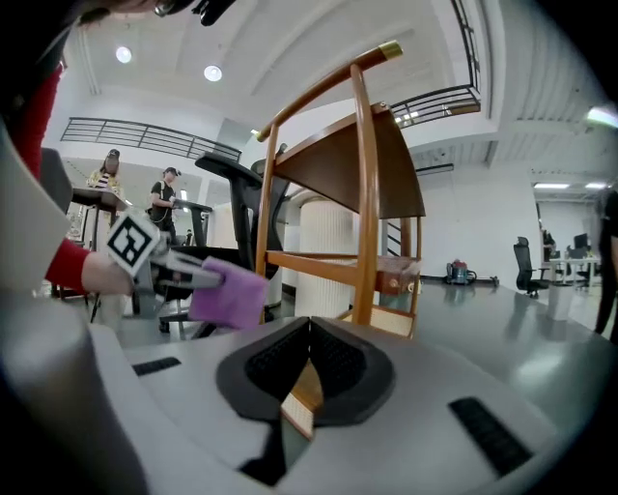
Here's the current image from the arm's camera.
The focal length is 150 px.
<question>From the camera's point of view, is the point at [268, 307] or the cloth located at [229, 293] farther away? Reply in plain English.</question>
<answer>Seen from the camera, of the cloth located at [229, 293] and the point at [268, 307] the further one is the point at [268, 307].</answer>
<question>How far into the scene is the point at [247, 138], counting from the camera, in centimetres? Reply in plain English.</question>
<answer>The point at [247, 138] sits 465 cm from the camera.</answer>
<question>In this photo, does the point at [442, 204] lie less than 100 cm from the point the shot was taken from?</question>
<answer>nope</answer>
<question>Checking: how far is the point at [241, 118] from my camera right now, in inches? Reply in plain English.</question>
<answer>Seen from the camera, the point at [241, 118] lies at a depth of 144 in.</answer>
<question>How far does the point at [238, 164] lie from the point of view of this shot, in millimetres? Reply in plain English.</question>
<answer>The distance from the camera to the point at [238, 164] is 368 mm.</answer>
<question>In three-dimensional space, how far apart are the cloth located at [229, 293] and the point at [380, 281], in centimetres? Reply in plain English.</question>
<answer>In the real scene, the cloth located at [229, 293] and the point at [380, 281] are separated by 23 cm, point to point.</answer>
